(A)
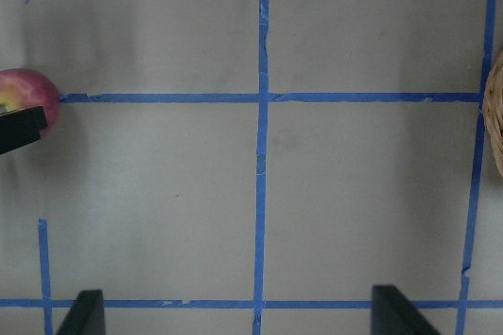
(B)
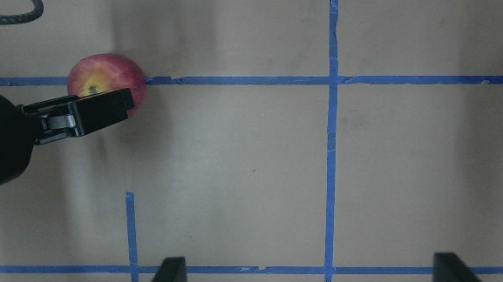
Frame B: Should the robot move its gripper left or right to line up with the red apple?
left
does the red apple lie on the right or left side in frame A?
left
